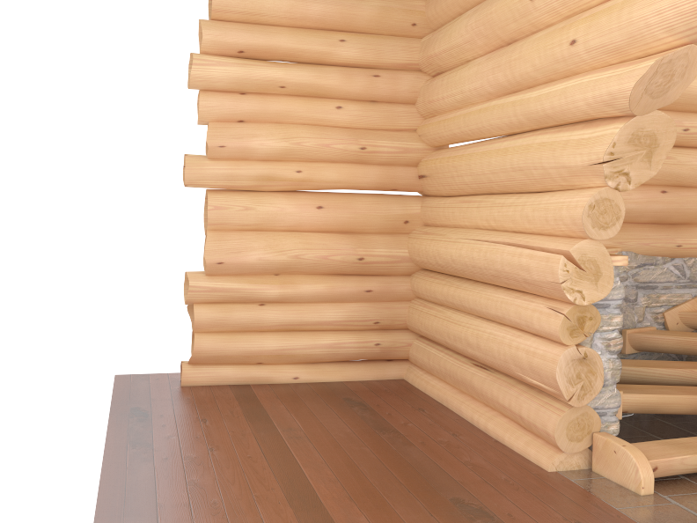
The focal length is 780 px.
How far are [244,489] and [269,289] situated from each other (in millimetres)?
3166

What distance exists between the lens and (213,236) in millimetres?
7806

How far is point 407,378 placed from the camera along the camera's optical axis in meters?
8.30

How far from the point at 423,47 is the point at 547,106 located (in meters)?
2.72

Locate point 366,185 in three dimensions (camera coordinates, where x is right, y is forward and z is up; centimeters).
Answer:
(19, 821, 80)

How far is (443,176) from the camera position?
760 cm

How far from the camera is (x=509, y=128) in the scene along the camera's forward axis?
634 centimetres

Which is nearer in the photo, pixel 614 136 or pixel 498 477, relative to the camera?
pixel 614 136

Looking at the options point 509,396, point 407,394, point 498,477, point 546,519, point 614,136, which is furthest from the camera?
point 407,394

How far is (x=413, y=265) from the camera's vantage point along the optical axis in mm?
8269

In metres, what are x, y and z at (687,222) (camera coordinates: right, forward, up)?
(3.10, 7.10, 0.36)

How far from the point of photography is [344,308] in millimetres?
8212

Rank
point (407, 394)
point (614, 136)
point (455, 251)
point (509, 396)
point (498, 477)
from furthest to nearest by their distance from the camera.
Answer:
point (407, 394) → point (455, 251) → point (509, 396) → point (498, 477) → point (614, 136)

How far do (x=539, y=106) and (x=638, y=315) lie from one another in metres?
2.45

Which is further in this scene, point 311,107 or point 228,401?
point 311,107

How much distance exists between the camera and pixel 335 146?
7.97 m

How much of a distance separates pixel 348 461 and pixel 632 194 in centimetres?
345

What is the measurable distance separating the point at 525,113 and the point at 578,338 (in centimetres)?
176

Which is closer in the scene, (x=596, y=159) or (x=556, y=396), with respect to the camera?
(x=596, y=159)

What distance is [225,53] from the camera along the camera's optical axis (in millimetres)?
7675

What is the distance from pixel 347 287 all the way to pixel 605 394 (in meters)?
3.26

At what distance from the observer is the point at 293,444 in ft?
19.7

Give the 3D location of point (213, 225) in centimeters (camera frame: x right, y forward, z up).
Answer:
(-135, 783, 36)
